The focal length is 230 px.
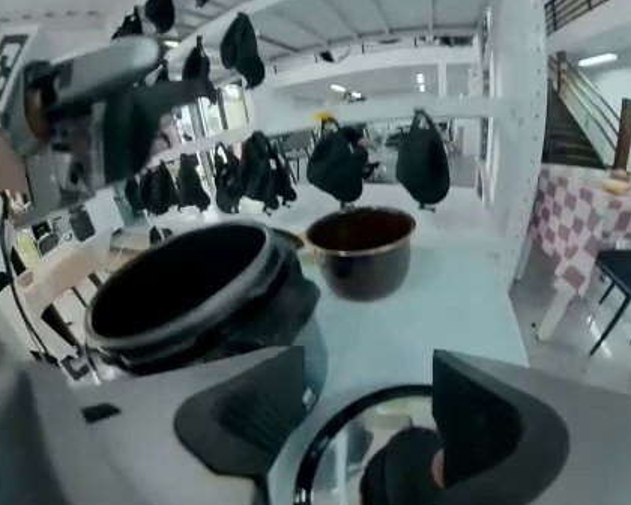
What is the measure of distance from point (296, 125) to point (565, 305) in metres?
1.295

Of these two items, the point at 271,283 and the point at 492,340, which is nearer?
the point at 271,283

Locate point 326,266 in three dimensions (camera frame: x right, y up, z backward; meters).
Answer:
(0.019, -0.025, -0.406)

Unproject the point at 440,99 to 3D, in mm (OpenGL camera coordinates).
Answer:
(298, 391, -442)

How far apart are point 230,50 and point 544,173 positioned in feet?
4.554

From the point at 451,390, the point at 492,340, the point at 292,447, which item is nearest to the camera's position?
the point at 451,390

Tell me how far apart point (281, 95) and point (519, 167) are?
6271mm

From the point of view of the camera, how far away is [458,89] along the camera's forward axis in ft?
12.203

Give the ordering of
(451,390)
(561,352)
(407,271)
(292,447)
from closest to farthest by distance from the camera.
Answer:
1. (451,390)
2. (292,447)
3. (407,271)
4. (561,352)

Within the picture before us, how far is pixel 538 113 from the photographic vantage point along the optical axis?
33.4 centimetres

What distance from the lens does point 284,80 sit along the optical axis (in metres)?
5.120

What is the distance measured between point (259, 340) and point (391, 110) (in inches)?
24.09

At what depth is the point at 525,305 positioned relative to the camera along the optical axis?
0.938 meters

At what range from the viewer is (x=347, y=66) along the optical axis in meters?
4.393

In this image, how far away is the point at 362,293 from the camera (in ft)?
1.351

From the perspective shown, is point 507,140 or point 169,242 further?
point 507,140

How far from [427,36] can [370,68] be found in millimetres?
4667

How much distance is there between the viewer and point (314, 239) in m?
0.465

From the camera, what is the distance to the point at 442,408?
69 millimetres

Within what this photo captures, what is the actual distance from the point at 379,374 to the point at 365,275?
0.530 ft

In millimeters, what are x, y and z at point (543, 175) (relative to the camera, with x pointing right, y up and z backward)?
(1069, 377, -705)

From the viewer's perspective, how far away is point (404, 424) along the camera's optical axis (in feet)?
0.708

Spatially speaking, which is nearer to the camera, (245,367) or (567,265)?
(245,367)
